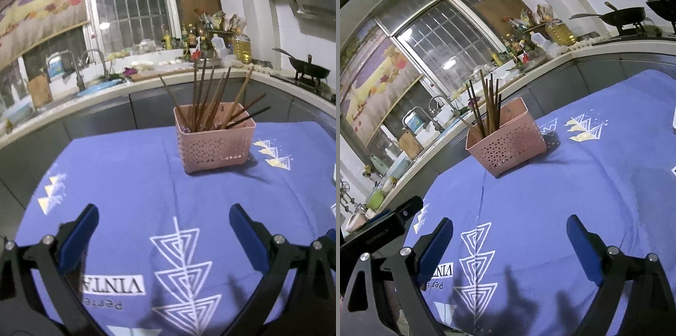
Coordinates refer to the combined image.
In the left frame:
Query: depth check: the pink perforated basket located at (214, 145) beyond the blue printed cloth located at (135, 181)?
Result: Nope.
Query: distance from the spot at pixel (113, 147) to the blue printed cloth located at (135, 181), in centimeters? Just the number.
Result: 17.7
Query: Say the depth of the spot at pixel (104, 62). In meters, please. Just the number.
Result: 0.878
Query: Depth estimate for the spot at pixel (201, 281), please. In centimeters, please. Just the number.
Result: 19.0
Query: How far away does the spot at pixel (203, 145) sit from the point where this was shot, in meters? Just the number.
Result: 0.298
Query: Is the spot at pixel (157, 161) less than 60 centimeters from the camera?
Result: Yep.
